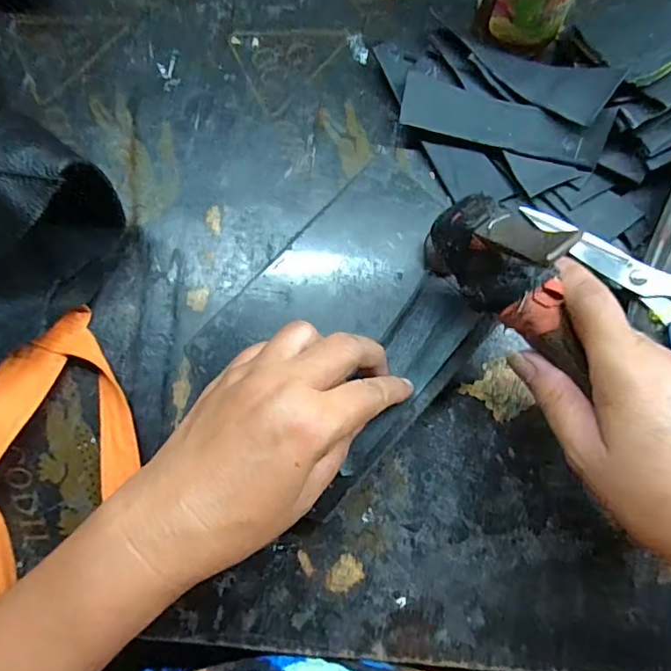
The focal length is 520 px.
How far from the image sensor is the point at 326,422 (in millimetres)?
230

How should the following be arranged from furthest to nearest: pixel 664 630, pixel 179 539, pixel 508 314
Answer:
pixel 664 630, pixel 508 314, pixel 179 539

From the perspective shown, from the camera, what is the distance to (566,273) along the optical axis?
25.3 cm

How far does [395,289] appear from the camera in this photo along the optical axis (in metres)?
0.32

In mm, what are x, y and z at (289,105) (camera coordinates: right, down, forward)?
(-33, -166, 374)

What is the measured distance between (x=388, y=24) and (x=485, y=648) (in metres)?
0.42

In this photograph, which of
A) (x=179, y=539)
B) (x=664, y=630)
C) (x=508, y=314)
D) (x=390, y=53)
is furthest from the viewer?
(x=390, y=53)

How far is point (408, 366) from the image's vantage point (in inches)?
12.01

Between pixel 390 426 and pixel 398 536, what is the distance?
0.07 metres

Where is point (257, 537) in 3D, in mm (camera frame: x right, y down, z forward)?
(-35, 90, 229)

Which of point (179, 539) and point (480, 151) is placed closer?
point (179, 539)

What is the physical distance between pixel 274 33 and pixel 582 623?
0.44 meters

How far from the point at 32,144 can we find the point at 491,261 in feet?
0.84

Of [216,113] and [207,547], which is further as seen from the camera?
[216,113]

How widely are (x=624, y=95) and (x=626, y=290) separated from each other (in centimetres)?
12.2

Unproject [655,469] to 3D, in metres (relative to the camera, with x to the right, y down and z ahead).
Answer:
(0.130, 0.054, 0.211)

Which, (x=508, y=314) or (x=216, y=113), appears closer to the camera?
(x=508, y=314)

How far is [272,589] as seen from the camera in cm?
29.9

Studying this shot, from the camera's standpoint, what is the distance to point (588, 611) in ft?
0.97

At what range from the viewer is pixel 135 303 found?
342mm

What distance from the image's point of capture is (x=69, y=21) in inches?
15.26

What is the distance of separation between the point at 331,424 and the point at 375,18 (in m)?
0.32

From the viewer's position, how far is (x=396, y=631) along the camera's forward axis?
293mm
